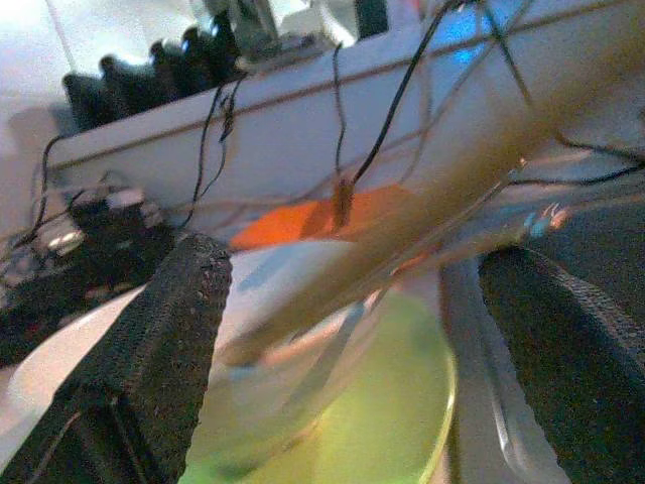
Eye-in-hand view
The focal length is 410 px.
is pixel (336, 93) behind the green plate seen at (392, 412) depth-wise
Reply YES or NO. YES
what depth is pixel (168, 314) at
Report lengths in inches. ~2.7 in
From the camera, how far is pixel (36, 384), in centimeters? ~15.4 cm
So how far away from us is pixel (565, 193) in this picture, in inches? ~17.7 in
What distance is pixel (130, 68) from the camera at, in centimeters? ~62.9 cm
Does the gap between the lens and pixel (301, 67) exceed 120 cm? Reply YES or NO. NO
